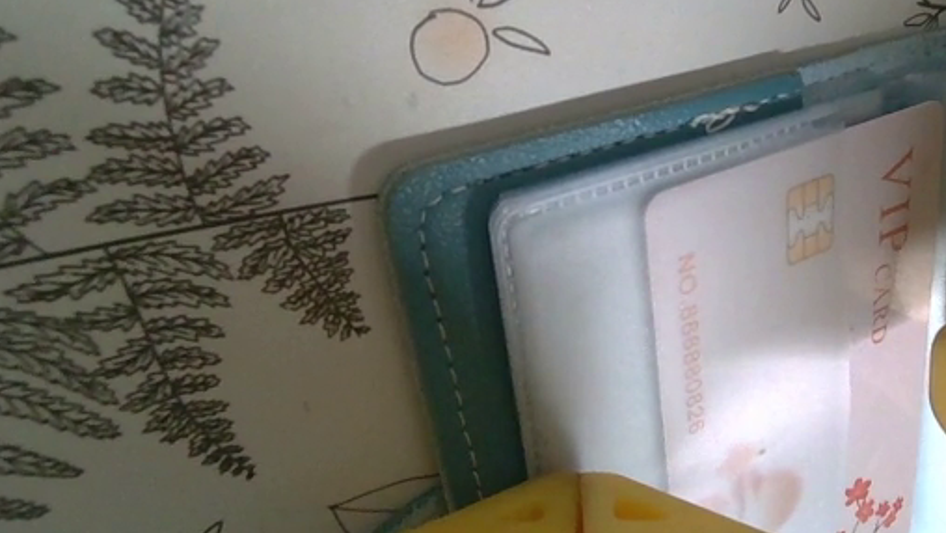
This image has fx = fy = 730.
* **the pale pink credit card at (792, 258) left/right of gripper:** Right
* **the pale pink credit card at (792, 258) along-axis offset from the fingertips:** 2 cm
